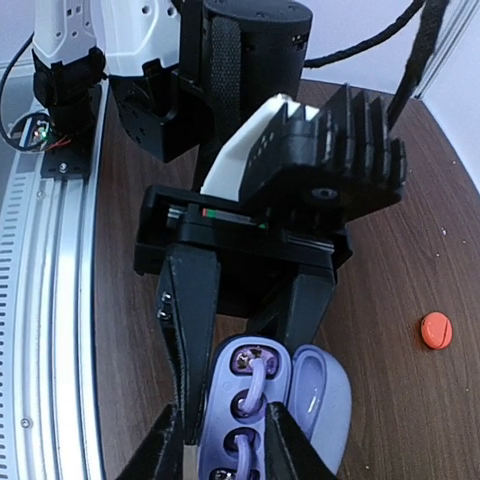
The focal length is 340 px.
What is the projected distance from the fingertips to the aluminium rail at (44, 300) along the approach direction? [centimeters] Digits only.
22

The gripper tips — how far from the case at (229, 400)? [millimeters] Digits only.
13

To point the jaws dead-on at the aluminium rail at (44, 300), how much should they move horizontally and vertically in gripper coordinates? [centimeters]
left 19, then down 11

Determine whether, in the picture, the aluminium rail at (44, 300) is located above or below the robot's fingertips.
above

